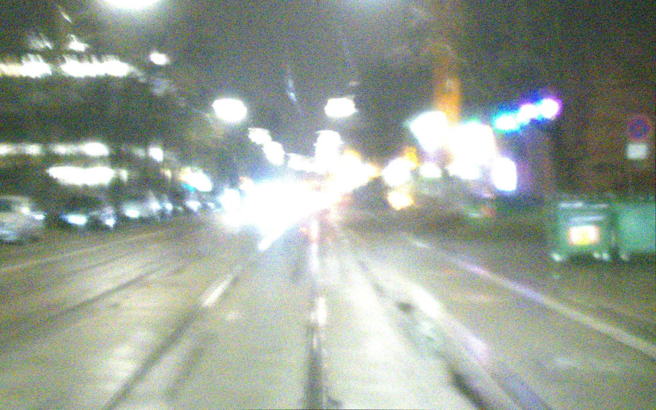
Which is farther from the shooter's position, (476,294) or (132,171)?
(132,171)

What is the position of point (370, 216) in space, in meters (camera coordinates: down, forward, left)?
(0.86, 65.55, -2.49)

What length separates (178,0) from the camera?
42976 millimetres

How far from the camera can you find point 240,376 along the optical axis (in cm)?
995

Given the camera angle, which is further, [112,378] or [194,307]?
[194,307]

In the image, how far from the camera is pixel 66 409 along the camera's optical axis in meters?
8.46

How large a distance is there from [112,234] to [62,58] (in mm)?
9878

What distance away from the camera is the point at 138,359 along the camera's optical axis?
35.7 ft

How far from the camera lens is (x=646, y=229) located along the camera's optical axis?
77.0 feet

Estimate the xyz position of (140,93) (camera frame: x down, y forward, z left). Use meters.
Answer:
(-5.08, 55.53, 8.79)

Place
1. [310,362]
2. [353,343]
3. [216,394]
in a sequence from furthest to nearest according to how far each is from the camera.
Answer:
[353,343] → [310,362] → [216,394]

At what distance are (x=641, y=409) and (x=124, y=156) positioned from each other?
1911 inches

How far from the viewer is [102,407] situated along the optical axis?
850 centimetres

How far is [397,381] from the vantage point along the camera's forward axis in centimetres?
978

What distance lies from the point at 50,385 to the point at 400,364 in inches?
122

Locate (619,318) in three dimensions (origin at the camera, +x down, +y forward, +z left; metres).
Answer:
(1.53, 15.41, -3.87)

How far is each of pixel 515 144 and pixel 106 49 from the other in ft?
53.0

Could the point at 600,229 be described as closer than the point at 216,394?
No

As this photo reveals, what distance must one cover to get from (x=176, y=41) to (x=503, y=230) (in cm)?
2172

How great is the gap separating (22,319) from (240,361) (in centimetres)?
450

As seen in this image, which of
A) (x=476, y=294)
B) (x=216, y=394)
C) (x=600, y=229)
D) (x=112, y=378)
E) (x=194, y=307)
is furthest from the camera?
(x=600, y=229)

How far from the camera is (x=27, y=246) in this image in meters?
34.5

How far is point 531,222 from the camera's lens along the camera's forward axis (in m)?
37.1
